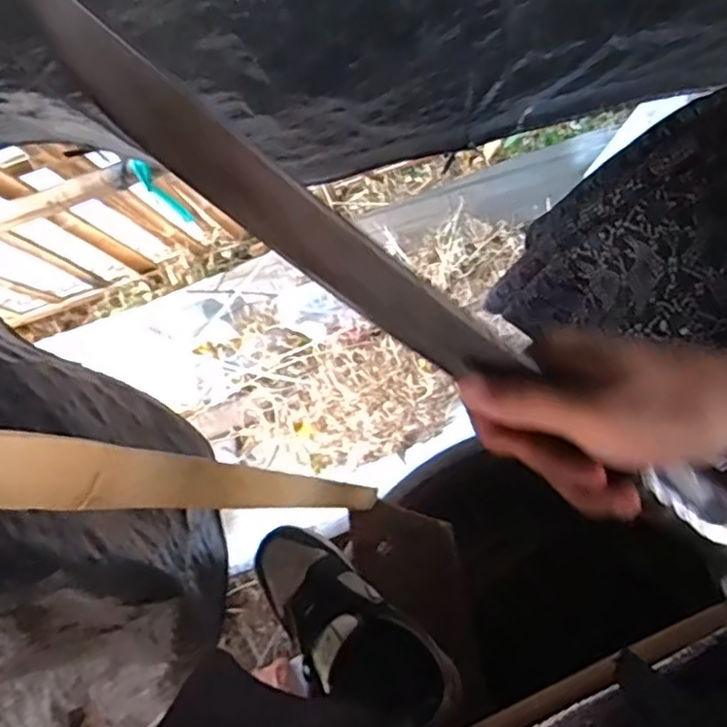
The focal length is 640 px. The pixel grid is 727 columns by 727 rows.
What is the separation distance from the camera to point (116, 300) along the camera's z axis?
1340 millimetres

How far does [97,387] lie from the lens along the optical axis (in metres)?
0.685

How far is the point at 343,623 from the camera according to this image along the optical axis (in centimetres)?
60.0

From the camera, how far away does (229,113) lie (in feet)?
1.769

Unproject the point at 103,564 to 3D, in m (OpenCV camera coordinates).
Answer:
(-0.211, 0.161, 0.559)

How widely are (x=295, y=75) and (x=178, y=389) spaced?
0.808m

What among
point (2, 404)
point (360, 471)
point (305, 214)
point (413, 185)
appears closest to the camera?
point (305, 214)

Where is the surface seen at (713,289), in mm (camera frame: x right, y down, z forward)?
(212, -45, 371)

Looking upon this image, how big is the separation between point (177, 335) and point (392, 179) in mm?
531

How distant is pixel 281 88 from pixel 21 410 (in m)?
0.340

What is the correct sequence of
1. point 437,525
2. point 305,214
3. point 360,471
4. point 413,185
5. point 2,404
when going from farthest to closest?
point 413,185 > point 360,471 > point 437,525 > point 2,404 > point 305,214

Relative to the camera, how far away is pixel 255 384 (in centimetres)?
119.8

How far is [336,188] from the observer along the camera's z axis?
1301 millimetres

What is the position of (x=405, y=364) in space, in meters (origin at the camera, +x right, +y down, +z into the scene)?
(0.074, -0.002, 1.109)

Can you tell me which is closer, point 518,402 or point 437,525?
point 518,402

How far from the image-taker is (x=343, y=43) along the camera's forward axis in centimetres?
51.1

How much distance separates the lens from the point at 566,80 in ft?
2.081

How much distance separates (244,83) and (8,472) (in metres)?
0.393

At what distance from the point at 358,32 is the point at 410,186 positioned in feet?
2.568

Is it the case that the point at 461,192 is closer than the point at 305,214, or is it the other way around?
the point at 305,214

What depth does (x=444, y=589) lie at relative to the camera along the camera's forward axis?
0.710 m

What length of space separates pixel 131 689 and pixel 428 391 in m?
0.562

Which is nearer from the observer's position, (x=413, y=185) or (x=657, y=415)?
(x=657, y=415)
